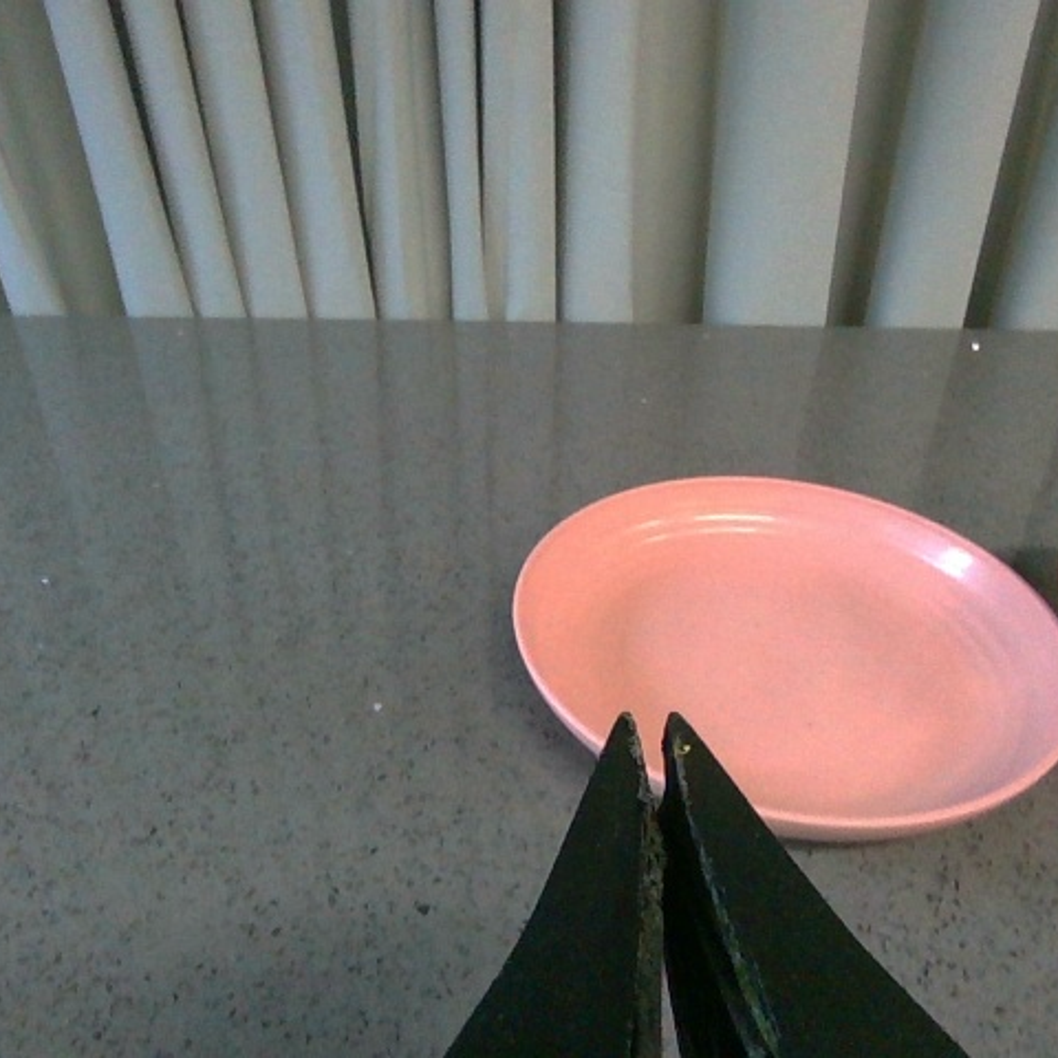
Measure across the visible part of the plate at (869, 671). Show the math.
True size ~ 19.1 cm
Edge pixels: (543, 537), (1052, 765)
Size in the image = sqrt((1052 - 543)**2 + (765 - 537)**2) = 558 px
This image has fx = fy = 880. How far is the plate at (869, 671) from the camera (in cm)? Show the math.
Depth = focal length * true size / size in the image = 880 * 19.1 / 558 = 30.1 cm
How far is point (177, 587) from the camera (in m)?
0.373
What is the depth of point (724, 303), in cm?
69.5
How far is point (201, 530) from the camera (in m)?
0.415
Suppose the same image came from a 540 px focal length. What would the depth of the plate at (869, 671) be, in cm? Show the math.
Depth = focal length * true size / size in the image = 540 * 19.1 / 558 = 18.5 cm
